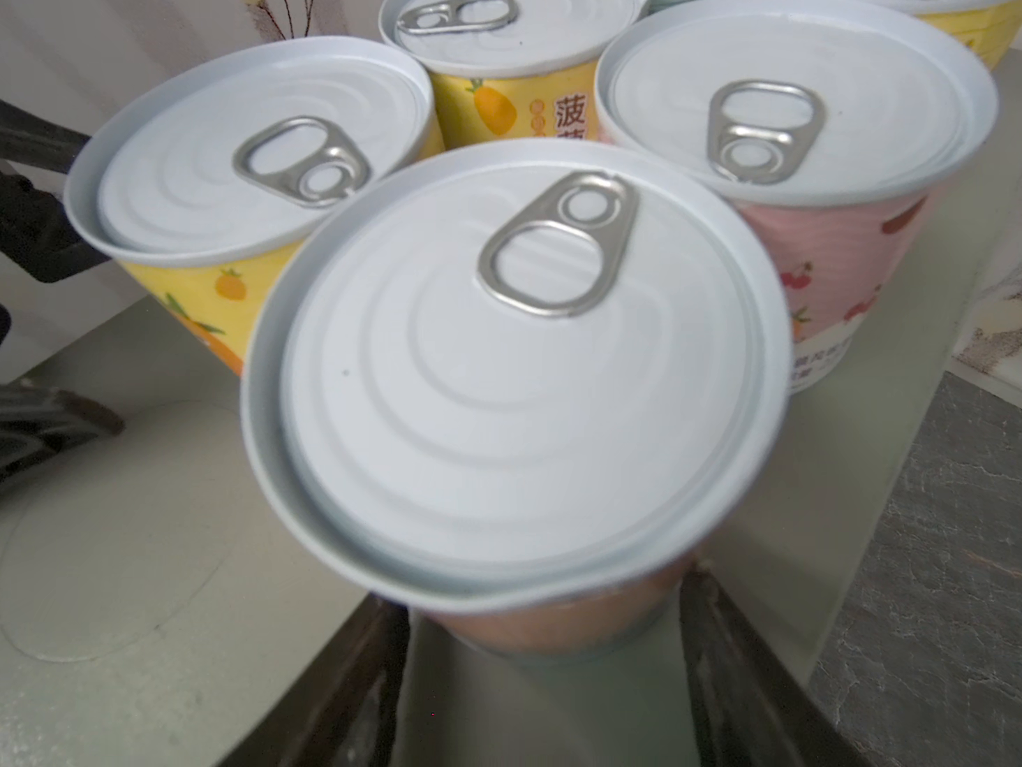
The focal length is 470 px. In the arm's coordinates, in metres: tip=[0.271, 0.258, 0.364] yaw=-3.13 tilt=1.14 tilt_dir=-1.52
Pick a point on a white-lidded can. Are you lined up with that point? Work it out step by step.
White-lidded can: pixel (513, 387)
Where the gripper would land if lowered straight down: (538, 602)
Offset right in the image: about 0.001 m
Offset up in the image: about 0.016 m
Image right, in the arm's axes = (cos(yaw), sin(yaw)) = (cos(-3.13), sin(-3.13)) = (-1.000, -0.012)
Image up, in the arm's axes = (-sin(yaw), cos(yaw)) = (0.012, -1.000)
Move = offset right * image right + offset up * image up = 0.001 * (-1.000, -0.012) + 0.016 * (0.012, -1.000) = (-0.001, -0.016) m
Goal = tip + move = (0.271, 0.258) + (-0.001, -0.016) = (0.270, 0.242) m
Distance to move = sqrt((-0.001)^2 + (-0.016)^2) = 0.016 m
Lined up (within 0.02 m)? 0.016 < 0.02, so yes
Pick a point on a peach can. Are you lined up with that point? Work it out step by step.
Peach can: pixel (206, 180)
Where the gripper would land if lowered straight down: (538, 602)
Offset right in the image: about -0.065 m
Offset up in the image: about 0.067 m
Image right, in the arm's axes = (cos(yaw), sin(yaw)) = (cos(-3.13), sin(-3.13)) = (-1.000, -0.012)
Image up, in the arm's axes = (-sin(yaw), cos(yaw)) = (0.012, -1.000)
Move = offset right * image right + offset up * image up = -0.065 * (-1.000, -0.012) + 0.067 * (0.012, -1.000) = (0.066, -0.066) m
Goal = tip + move = (0.271, 0.258) + (0.066, -0.066) = (0.337, 0.192) m
Distance to move = sqrt(0.066^2 + (-0.066)^2) = 0.093 m
Lined up (within 0.02 m)? 0.093 >= 0.02, so no
